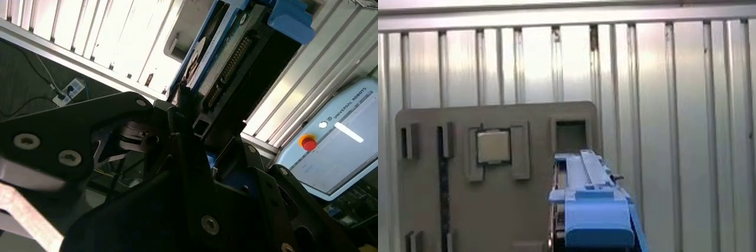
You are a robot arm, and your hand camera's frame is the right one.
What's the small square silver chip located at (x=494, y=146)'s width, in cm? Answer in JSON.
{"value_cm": 3.3}
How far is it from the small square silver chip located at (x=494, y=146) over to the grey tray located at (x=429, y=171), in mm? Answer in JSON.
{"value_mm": 73}
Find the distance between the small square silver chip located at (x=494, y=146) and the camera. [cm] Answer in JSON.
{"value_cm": 47.3}
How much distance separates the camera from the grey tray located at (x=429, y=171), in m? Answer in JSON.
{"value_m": 0.480}
